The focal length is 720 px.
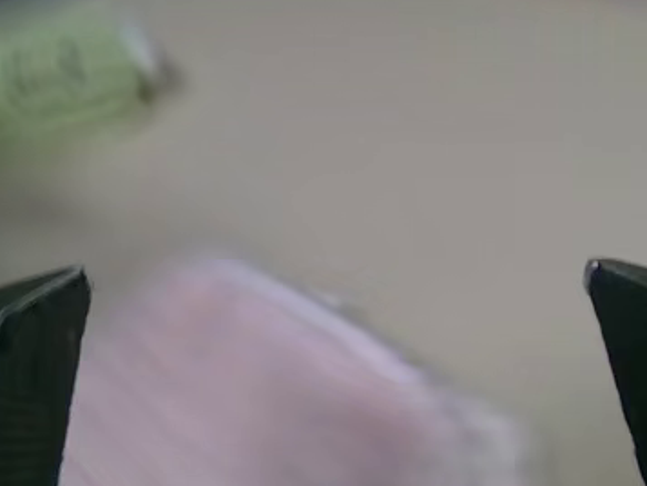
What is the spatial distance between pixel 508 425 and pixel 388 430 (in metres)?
0.037

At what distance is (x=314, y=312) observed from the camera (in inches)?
9.93

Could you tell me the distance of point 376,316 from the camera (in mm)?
271

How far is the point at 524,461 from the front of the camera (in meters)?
0.206

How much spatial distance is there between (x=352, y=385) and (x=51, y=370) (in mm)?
147

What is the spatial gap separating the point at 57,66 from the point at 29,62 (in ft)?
0.080

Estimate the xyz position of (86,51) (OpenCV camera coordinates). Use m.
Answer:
(-0.154, -0.125, 0.455)

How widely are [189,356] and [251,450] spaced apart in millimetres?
45

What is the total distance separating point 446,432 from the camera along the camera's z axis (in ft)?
0.679

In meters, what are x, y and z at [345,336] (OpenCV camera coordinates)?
(0.007, 0.031, 0.241)

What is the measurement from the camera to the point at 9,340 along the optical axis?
7.2cm

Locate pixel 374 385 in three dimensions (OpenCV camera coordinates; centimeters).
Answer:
(1.5, 4.3, 22.0)

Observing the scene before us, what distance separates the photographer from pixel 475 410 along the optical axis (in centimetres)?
22.4

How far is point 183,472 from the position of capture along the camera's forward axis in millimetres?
214

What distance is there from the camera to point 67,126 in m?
0.436

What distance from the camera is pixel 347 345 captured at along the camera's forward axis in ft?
0.767
